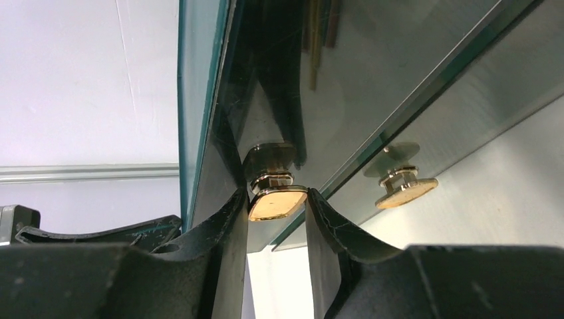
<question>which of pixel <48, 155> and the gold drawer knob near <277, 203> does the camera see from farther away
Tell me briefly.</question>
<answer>Pixel <48, 155>, I'd say.</answer>
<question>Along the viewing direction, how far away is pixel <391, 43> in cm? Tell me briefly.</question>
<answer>9.5 centimetres, roughly.</answer>
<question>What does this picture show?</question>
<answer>A black two-fingered gripper is at a gold knob on a glossy grey panel, with another gold knob on a neighbouring panel to the right.</answer>
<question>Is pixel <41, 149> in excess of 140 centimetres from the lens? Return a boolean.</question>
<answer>false</answer>
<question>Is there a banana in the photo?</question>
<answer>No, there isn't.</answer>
